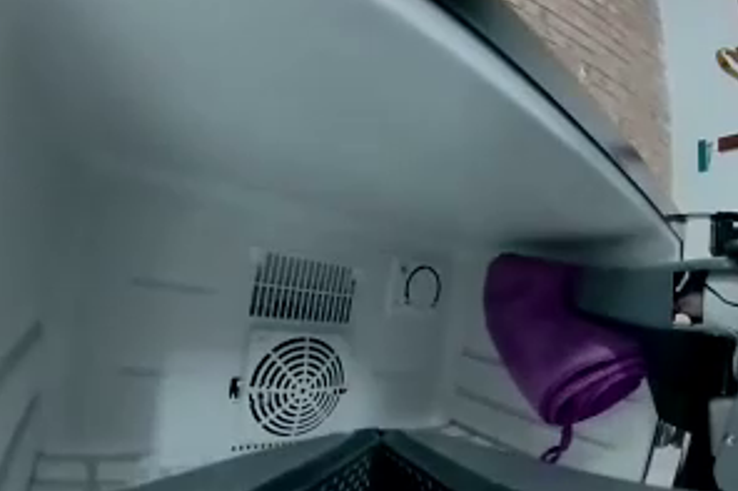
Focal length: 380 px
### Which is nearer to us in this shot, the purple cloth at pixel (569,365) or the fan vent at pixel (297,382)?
The purple cloth, by the look of it.

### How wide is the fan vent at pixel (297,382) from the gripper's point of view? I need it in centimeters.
It's about 8.5 cm across.

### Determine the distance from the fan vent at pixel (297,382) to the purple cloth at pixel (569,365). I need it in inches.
~7.7 in

